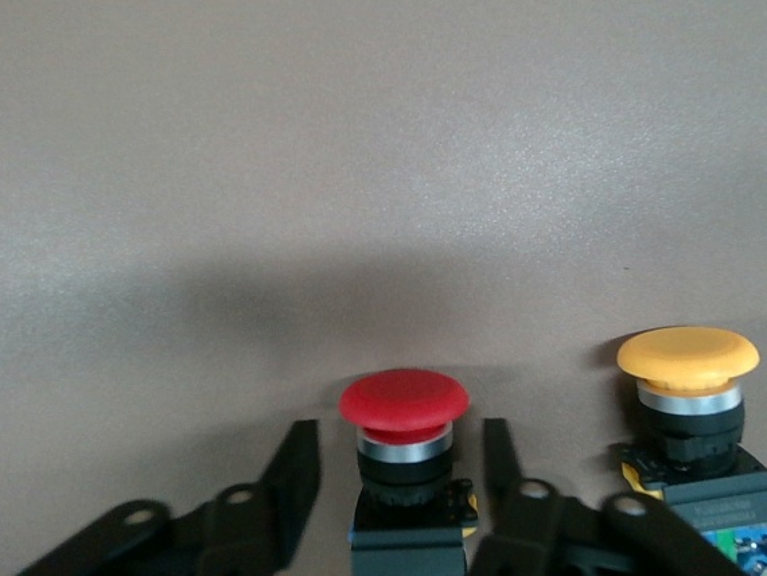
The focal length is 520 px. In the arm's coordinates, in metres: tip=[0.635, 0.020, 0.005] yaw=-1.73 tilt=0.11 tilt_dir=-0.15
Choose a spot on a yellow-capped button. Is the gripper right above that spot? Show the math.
Yellow-capped button: pixel (686, 389)
Where the gripper would land: (399, 444)
Gap right in the image ≈ 0.084 m
Gap up in the image ≈ 0.020 m
Image right, in the arm's axes = (cos(yaw), sin(yaw)) = (cos(-1.73), sin(-1.73)) = (-0.159, -0.987)
Image up, in the arm's axes = (-sin(yaw), cos(yaw)) = (0.987, -0.159)
Move = gap right * image right + gap up * image up = 0.084 * (-0.159, -0.987) + 0.020 * (0.987, -0.159) = (0.006, -0.086) m
New position = tip + move = (0.635, 0.020) + (0.006, -0.086) = (0.641, -0.066) m
Length of the move = sqrt(0.006^2 + (-0.086)^2) = 0.086 m
Lined up (within 0.02 m)? 0.086 >= 0.02, so no
